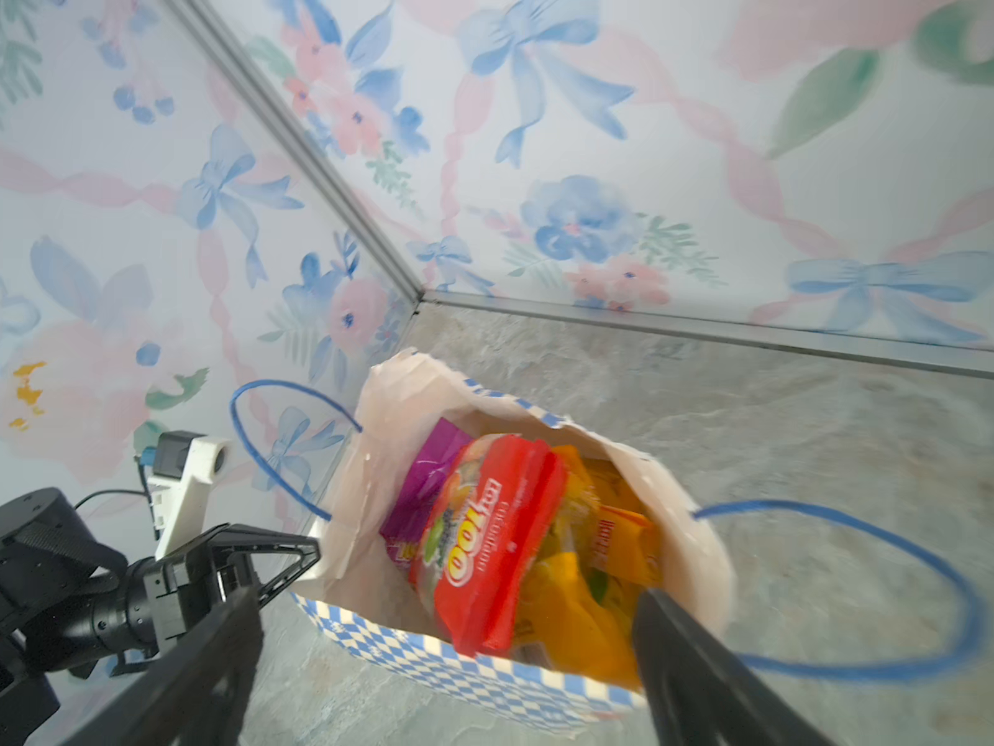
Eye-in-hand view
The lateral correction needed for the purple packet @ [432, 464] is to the left.
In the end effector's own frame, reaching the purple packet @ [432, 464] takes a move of 26 millimeters to the left, 189 millimeters down and 292 millimeters forward.
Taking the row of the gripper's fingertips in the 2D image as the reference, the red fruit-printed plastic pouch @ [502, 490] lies above it.
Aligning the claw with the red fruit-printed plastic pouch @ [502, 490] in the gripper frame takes 31 millimeters to the right and 109 millimeters down.
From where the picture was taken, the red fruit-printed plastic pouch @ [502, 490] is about 289 millimeters away.
